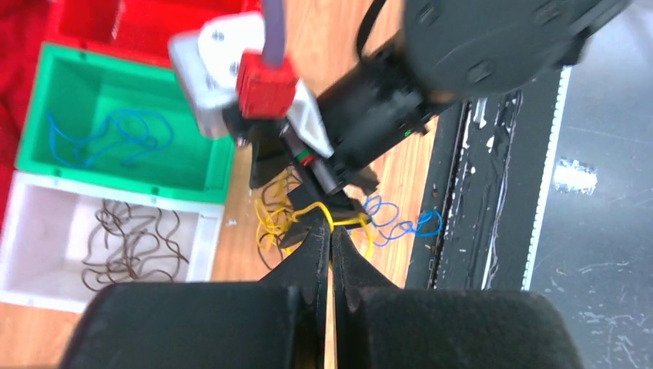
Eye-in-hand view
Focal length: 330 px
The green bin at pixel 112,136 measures 119 mm across.
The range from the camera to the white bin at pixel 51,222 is 342 mm.
